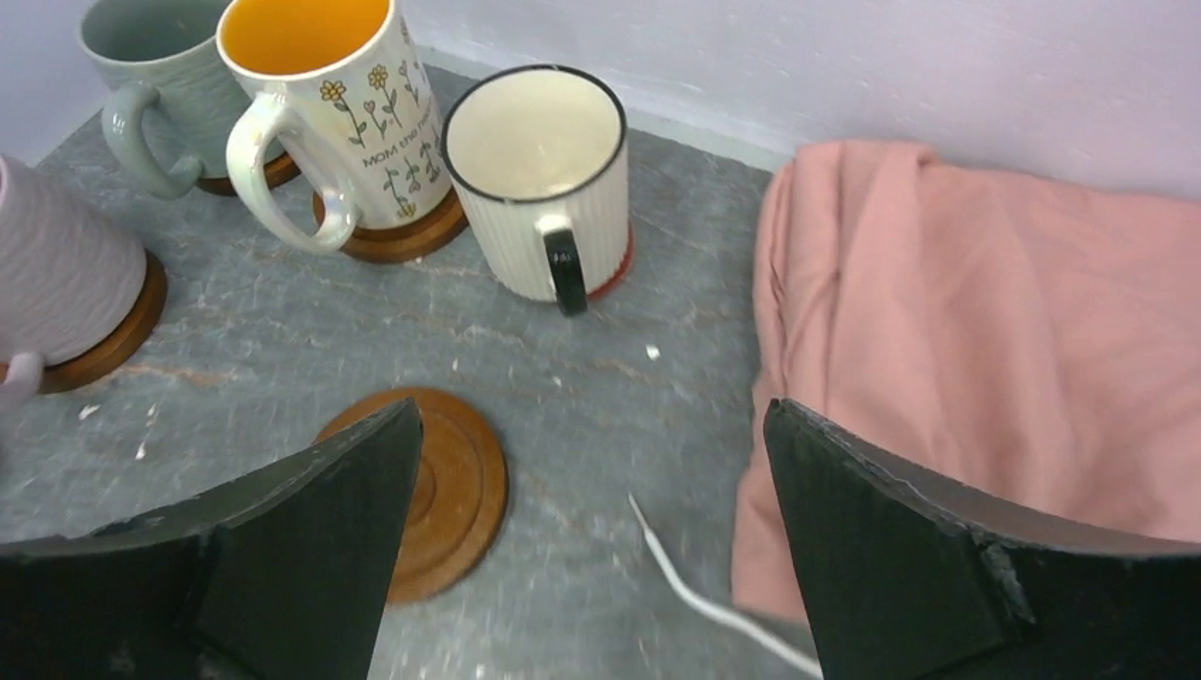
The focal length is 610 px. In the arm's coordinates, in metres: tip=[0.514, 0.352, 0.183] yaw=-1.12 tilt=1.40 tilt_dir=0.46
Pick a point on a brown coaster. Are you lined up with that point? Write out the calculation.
Brown coaster: at (460, 492)
Going straight down, the gripper lands at: (609, 545)
Error right in the picture ≈ -0.073 m
Error up in the picture ≈ 0.024 m
Picture right, in the arm's axes = (cos(yaw), sin(yaw)) = (cos(-1.12), sin(-1.12)) = (0.436, -0.900)
Picture up, in the arm's axes = (-sin(yaw), cos(yaw)) = (0.900, 0.436)
Move = error right * picture right + error up * picture up = -0.073 * (0.436, -0.900) + 0.024 * (0.900, 0.436) = (-0.010, 0.076) m
Goal = tip + move = (0.514, 0.352) + (-0.010, 0.076) = (0.504, 0.428) m
Length of the move = sqrt((-0.010)^2 + 0.076^2) = 0.077 m
Lined up (within 0.02 m)? 0.077 >= 0.02, so no
